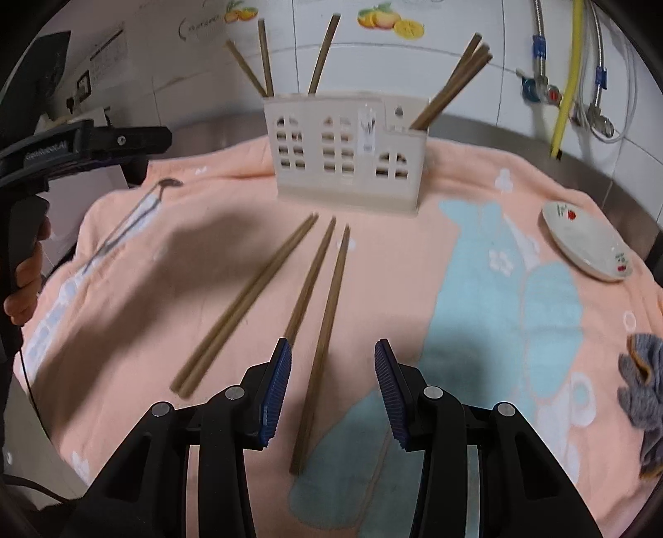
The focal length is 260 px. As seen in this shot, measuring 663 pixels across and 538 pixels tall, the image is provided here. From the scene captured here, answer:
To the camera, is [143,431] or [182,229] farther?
[182,229]

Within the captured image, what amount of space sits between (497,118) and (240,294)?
1.484ft

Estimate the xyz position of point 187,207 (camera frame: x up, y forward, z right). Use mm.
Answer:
(118, 345, -225)

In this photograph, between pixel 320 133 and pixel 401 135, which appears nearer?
pixel 401 135

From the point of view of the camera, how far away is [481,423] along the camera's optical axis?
6.4 cm

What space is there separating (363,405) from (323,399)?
0.084ft

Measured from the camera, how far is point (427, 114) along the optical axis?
0.649 feet

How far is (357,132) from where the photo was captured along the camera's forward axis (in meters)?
0.236

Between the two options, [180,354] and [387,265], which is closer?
[180,354]

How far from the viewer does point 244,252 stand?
0.839 feet

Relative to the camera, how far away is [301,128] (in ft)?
0.823

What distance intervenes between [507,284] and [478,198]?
0.617ft

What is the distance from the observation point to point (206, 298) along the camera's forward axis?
21.4 centimetres

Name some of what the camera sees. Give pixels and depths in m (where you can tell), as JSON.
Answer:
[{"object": "peach towel", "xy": [394, 265], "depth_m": 0.235}, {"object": "plate", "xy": [586, 242]}, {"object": "cream holder", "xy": [346, 150], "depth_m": 0.256}]

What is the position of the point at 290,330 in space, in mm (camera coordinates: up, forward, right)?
(-37, 187, -30)

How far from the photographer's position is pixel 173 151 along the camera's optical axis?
0.409m

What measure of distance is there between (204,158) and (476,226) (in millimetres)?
482

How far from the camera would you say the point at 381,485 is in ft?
0.359
